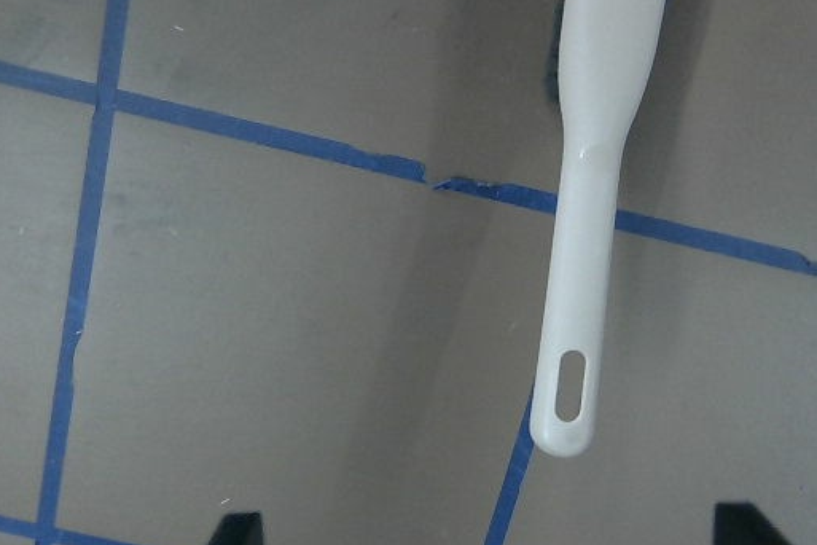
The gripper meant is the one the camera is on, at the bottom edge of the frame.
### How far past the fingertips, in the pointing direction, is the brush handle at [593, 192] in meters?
The forward distance from the fingertips along the approach axis to the brush handle at [593, 192] is 0.133 m.

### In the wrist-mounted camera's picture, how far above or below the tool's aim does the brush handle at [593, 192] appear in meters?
The up/down move of the end effector in its own frame that lines it up with the brush handle at [593, 192] is 0.070 m up.

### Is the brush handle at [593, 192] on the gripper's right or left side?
Aligning the TCP with the brush handle at [593, 192] requires a shift to the right.

